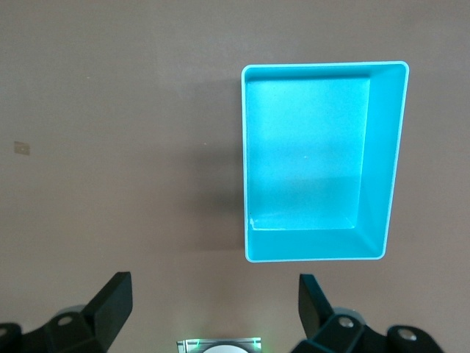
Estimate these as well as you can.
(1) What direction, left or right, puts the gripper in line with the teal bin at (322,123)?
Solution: Pretty sure it's right.
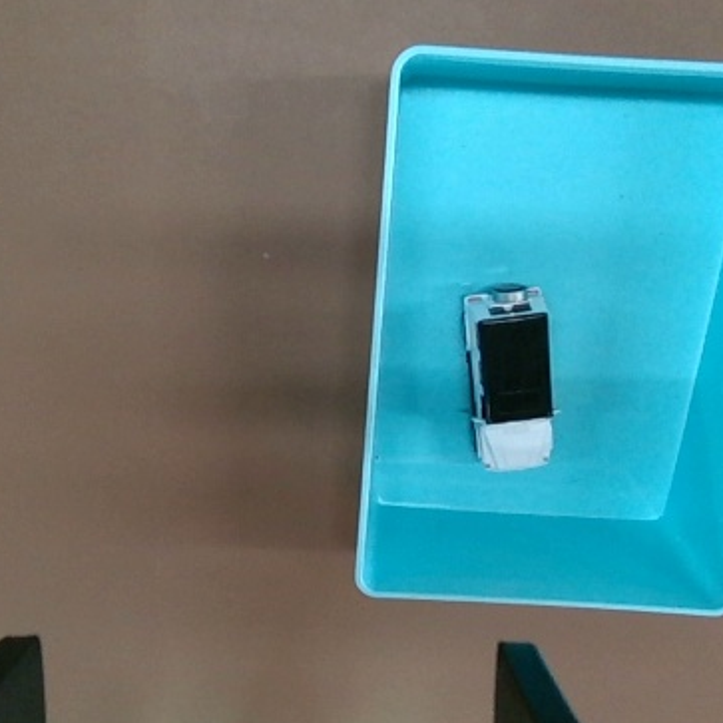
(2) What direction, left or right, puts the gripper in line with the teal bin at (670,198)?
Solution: Pretty sure it's right.
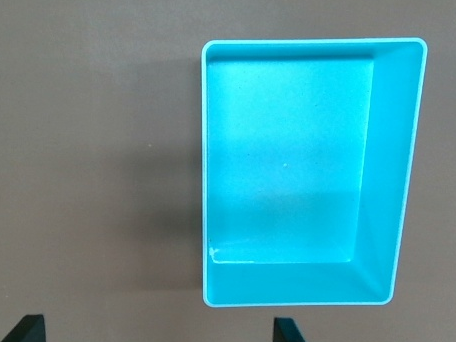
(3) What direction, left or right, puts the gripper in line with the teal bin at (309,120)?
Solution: Pretty sure it's right.
